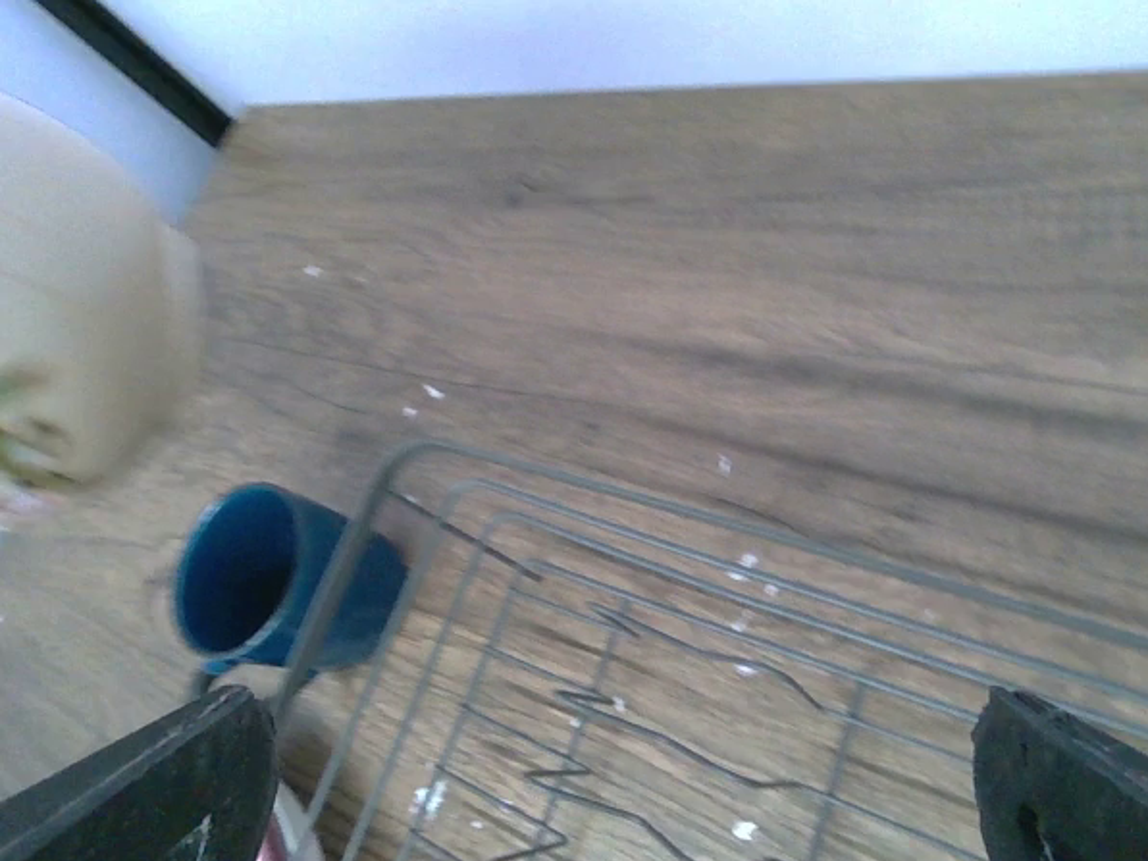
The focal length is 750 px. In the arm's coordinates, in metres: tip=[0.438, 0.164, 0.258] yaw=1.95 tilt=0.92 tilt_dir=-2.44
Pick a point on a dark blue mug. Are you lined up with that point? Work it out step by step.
Dark blue mug: pixel (259, 549)
Going straight down, the gripper lands at: (856, 775)
Offset right in the image ≈ -0.303 m
Offset up in the image ≈ 0.118 m
Image right, in the arm's axes = (cos(yaw), sin(yaw)) = (cos(1.95), sin(1.95)) = (-0.370, 0.929)
Image up, in the arm's axes = (-sin(yaw), cos(yaw)) = (-0.929, -0.370)
Move = offset right × image right + offset up × image up = -0.303 × (-0.370, 0.929) + 0.118 × (-0.929, -0.370) = (0.002, -0.325) m
Target = tip + move = (0.438, 0.164) + (0.002, -0.325) = (0.440, -0.161) m
Length of the move = √(0.002² + (-0.325)²) = 0.325 m
Lined up (within 0.02 m)? 0.325 ≥ 0.02, so no
